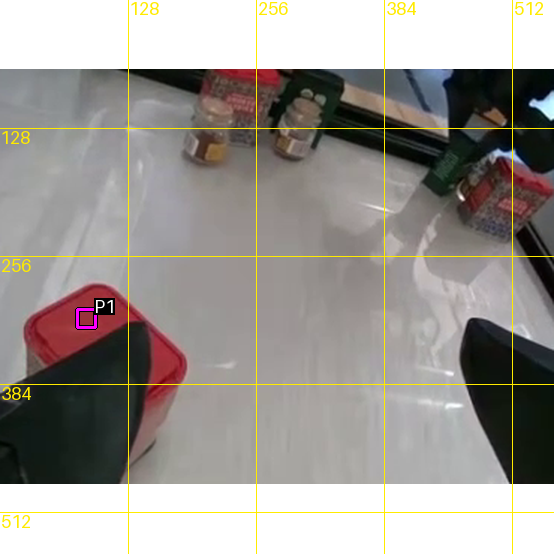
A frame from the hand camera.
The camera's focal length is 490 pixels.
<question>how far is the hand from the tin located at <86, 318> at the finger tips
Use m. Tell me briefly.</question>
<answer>Roughly 0.145 m.</answer>
